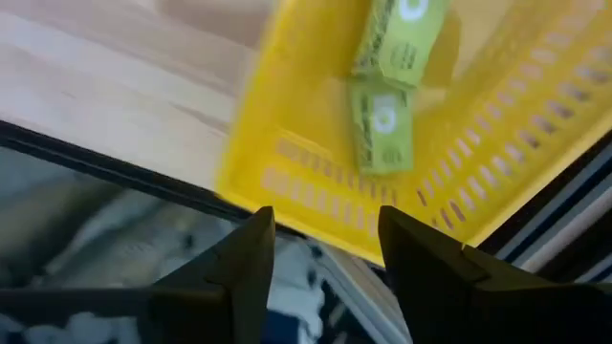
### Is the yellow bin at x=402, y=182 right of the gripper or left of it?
right

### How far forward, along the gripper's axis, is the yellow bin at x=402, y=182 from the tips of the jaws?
around 7.6 centimeters

